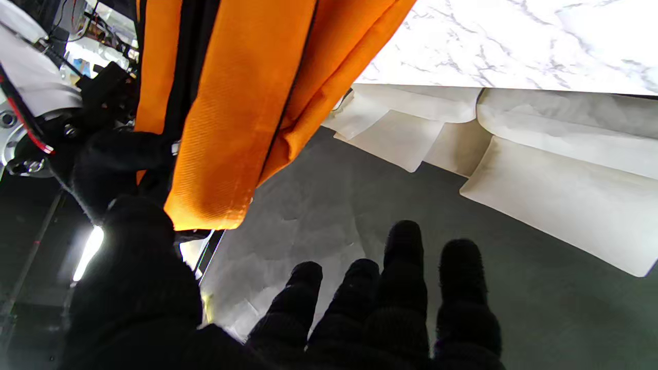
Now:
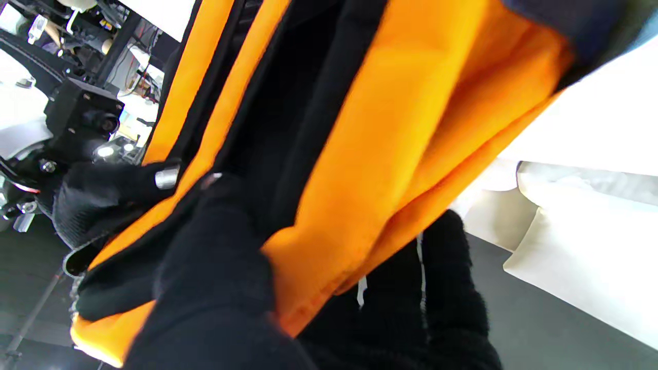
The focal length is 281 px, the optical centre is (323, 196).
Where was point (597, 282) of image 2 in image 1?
[535, 197]
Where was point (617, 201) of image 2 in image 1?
[559, 124]
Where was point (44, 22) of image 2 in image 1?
out of view
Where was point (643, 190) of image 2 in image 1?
[581, 113]
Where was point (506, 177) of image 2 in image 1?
[467, 109]
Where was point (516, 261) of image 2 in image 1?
[471, 185]
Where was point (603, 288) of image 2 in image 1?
[540, 201]
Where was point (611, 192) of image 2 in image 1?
[555, 117]
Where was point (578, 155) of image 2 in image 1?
[518, 77]
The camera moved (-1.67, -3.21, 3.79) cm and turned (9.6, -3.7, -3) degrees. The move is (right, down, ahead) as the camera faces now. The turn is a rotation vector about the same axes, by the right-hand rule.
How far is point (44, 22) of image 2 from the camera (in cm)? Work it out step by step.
Same point in image 1: out of view, so can't triangulate
Depth by eye ~ 230.0 cm
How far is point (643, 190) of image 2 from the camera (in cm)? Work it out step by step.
Same point in image 1: (581, 113)
Lens distortion: too large to triangulate
Depth by eye ~ 43.7 cm
